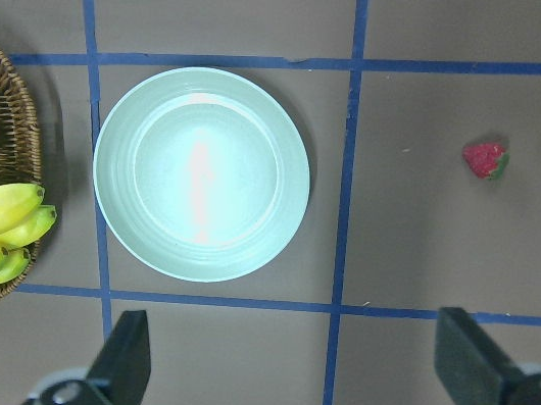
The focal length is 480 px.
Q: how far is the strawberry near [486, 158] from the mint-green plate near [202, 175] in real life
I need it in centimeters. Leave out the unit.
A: 24.9
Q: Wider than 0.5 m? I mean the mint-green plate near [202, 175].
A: nope
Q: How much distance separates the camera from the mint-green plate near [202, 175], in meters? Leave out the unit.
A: 0.448
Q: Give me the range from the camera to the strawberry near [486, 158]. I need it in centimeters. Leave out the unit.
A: 40.3
